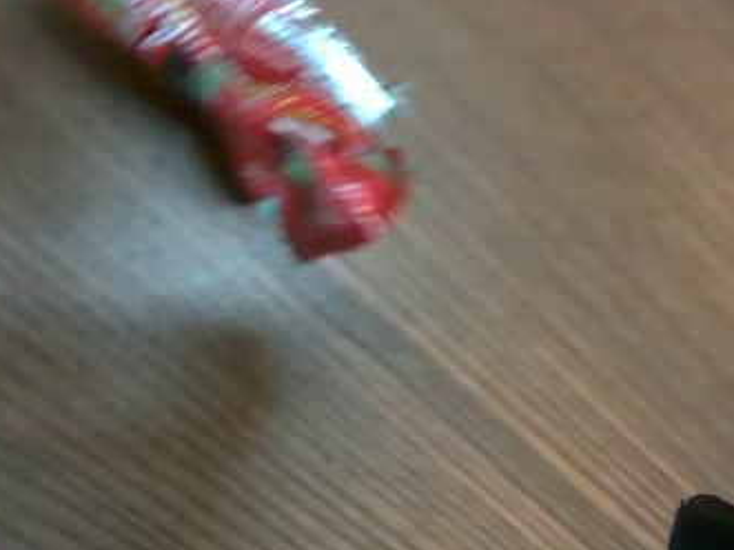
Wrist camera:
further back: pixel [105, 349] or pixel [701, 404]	pixel [701, 404]
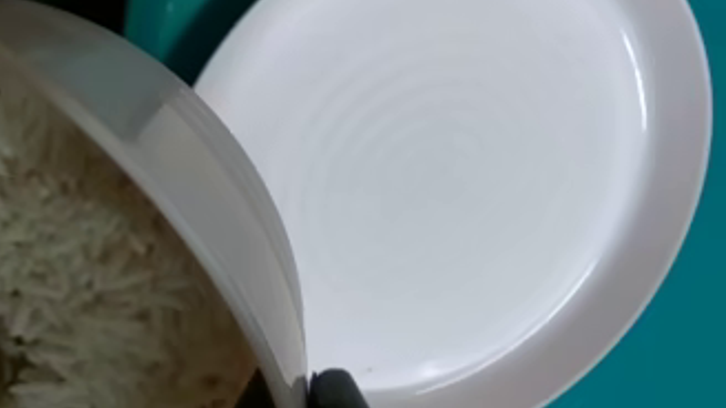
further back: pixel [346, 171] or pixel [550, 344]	pixel [550, 344]
